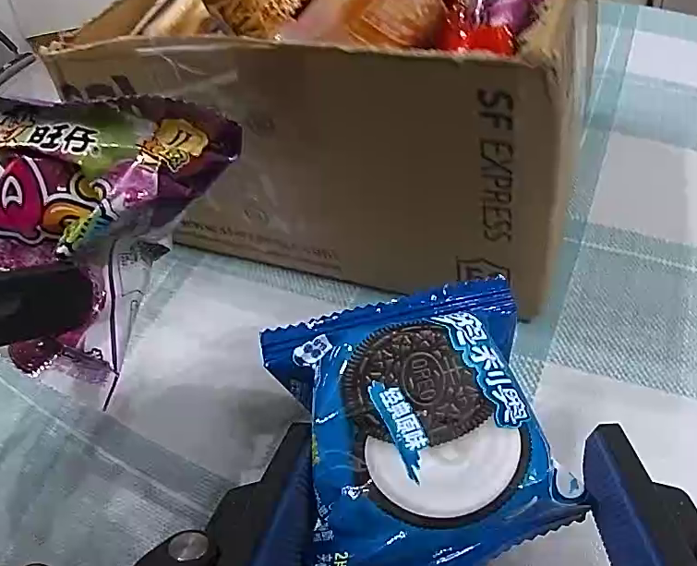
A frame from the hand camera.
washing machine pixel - not found
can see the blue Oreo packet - Y
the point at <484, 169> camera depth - 14.1 cm
